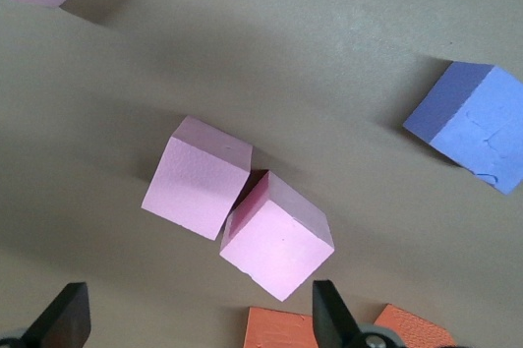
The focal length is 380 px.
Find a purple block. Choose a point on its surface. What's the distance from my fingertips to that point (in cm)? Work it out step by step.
Where the fingertips would meet: pixel (200, 286), depth ≈ 16.4 cm
Purple block: pixel (477, 125), depth ≈ 23.3 cm
Ahead = object depth - fingertip depth = 23.3 - 16.4 = 6.9 cm
Right of the fingertips ≈ 16.6 cm
Down from the fingertips ≈ -7.4 cm
Total distance = √(ahead² + right² + down²) = √(6.9² + 16.6² + (-7.4)²) = 19.4 cm
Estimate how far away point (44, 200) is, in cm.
35.6
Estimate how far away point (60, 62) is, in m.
0.317
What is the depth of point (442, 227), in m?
0.314
